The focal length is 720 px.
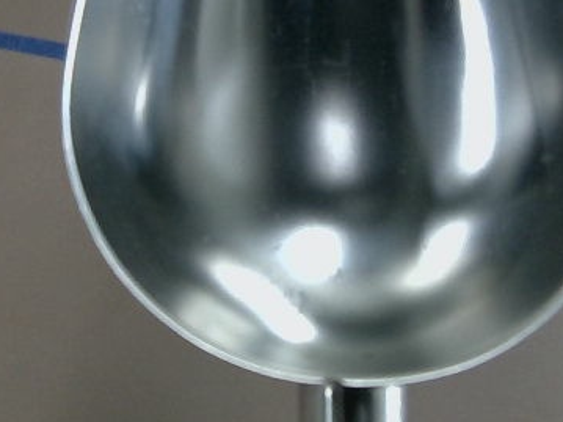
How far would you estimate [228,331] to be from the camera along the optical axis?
13.3 centimetres

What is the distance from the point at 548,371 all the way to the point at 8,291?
259 millimetres

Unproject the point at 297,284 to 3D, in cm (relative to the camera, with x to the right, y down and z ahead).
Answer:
(0.3, 1.5, 14.7)

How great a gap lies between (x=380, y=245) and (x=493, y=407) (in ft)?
0.708

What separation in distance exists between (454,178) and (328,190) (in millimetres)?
26

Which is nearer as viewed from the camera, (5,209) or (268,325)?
(268,325)

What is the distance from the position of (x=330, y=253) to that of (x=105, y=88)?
0.186ft

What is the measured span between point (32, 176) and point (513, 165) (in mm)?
282

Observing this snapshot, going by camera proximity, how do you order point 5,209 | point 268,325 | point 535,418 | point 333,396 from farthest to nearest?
point 5,209
point 535,418
point 268,325
point 333,396

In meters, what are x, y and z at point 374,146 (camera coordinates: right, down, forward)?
(0.020, -0.014, 0.157)

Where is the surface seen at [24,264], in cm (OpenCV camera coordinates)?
(-12.6, 2.6, 35.8)

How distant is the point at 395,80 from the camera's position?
0.517ft

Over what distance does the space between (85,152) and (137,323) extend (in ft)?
0.733

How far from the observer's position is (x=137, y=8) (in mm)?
149

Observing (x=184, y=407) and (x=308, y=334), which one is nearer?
(x=308, y=334)

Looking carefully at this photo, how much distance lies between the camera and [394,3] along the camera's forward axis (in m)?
0.158

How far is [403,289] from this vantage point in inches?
5.72

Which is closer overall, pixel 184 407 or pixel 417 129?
pixel 417 129

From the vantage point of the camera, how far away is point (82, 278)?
0.356m

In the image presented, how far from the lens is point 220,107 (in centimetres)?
15.4

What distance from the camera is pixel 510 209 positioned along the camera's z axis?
0.468ft

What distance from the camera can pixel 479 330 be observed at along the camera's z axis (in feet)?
0.430

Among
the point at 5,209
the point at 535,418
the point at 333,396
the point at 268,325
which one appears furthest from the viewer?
the point at 5,209
